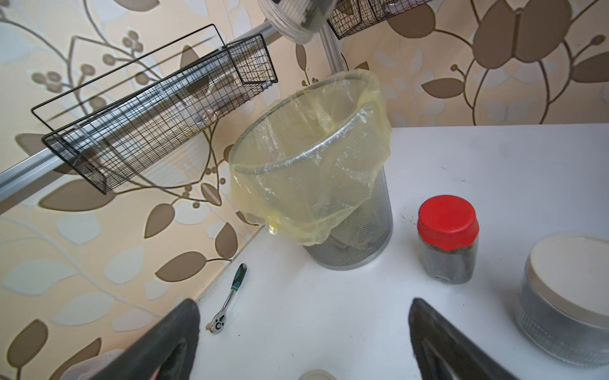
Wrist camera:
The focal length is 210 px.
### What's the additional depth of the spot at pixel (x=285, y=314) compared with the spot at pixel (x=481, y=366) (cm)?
36.2

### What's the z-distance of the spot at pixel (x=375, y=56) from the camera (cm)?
68.8

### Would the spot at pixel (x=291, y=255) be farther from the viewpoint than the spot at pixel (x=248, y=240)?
nope

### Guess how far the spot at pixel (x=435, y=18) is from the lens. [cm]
53.2

